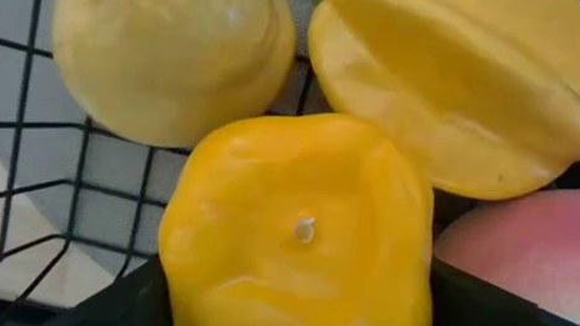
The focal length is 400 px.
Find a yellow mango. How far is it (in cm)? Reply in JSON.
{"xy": [173, 45], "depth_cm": 9.9}
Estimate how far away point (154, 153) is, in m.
0.18
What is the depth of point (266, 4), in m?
0.11
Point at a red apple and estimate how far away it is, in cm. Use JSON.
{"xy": [559, 245], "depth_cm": 11.7}
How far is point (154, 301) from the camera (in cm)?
8.1
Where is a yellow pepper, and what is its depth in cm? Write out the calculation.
Location: (295, 241)
Endpoints: (160, 255), (429, 258)
Apparent size = sqrt((429 - 160)^2 + (258 - 255)^2) = 269 px
True size ≈ 6.0 cm
Depth = focal length * true size / apparent size = 400 * 6.0 / 269 = 8.9 cm
